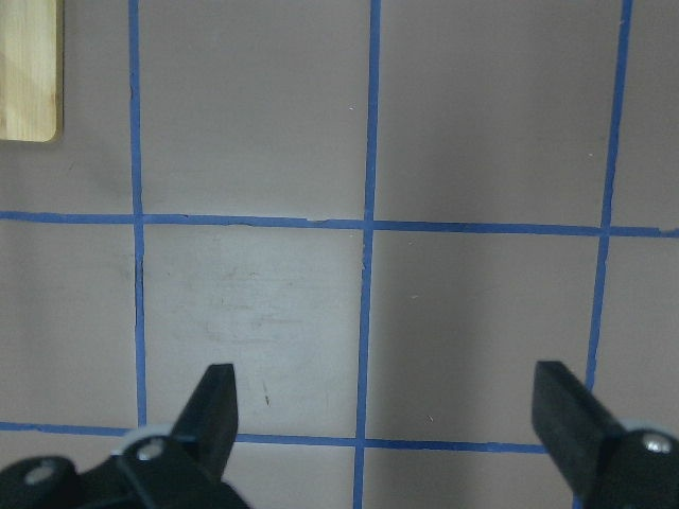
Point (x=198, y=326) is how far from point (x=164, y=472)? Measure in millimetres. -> It comes to 458 mm.
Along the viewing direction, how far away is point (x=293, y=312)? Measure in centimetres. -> It's about 52.6 cm away.
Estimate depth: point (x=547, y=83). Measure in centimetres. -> Its depth is about 48.9 cm.
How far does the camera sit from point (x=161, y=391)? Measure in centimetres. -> 54.1 cm or so.
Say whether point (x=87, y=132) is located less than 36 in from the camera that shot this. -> Yes.
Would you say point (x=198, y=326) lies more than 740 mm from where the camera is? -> No.
